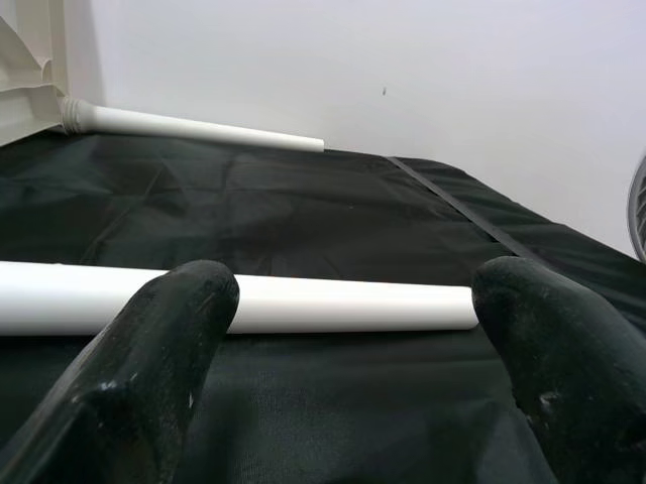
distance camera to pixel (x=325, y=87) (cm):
66.0
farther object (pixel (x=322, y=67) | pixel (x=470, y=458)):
pixel (x=322, y=67)
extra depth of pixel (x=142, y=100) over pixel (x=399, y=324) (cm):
37.1
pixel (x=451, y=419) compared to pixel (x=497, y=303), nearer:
pixel (x=497, y=303)
